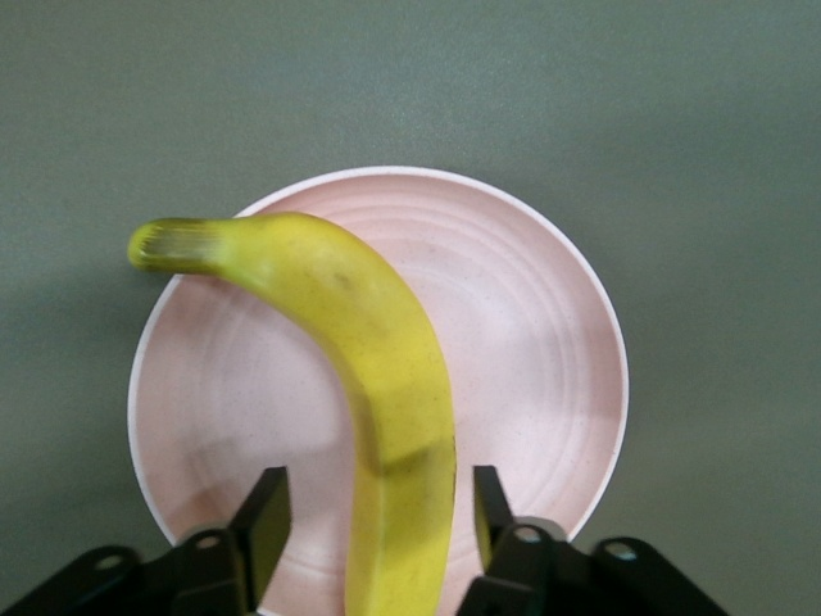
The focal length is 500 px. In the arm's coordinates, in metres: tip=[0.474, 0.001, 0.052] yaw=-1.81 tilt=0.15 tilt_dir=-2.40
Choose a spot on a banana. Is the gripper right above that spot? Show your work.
Banana: pixel (298, 262)
Spot straight below the gripper: (380, 490)
Gap right in the image: about -0.021 m
Gap up in the image: about 0.077 m
Image right, in the arm's axes = (cos(yaw), sin(yaw)) = (cos(-1.81), sin(-1.81)) = (-0.237, -0.972)
Image up, in the arm's axes = (-sin(yaw), cos(yaw)) = (0.972, -0.237)
Move = gap right * image right + gap up * image up = -0.021 * (-0.237, -0.972) + 0.077 * (0.972, -0.237) = (0.080, 0.002) m
New position = tip + move = (0.474, 0.001) + (0.080, 0.002) = (0.554, 0.003) m
Length of the move = sqrt(0.080^2 + 0.002^2) = 0.080 m
Lined up (within 0.02 m)? 0.080 >= 0.02, so no
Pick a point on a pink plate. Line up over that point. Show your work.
Pink plate: pixel (235, 394)
Spot straight below the gripper: (380, 490)
Gap right in the image: about -0.053 m
Gap up in the image: about 0.020 m
Image right, in the arm's axes = (cos(yaw), sin(yaw)) = (cos(-1.81), sin(-1.81)) = (-0.237, -0.972)
Image up, in the arm's axes = (-sin(yaw), cos(yaw)) = (0.972, -0.237)
Move = gap right * image right + gap up * image up = -0.053 * (-0.237, -0.972) + 0.020 * (0.972, -0.237) = (0.032, 0.047) m
New position = tip + move = (0.474, 0.001) + (0.032, 0.047) = (0.506, 0.048) m
Length of the move = sqrt(0.032^2 + 0.047^2) = 0.057 m
Lined up already (within 0.02 m)? 0.057 >= 0.02, so no
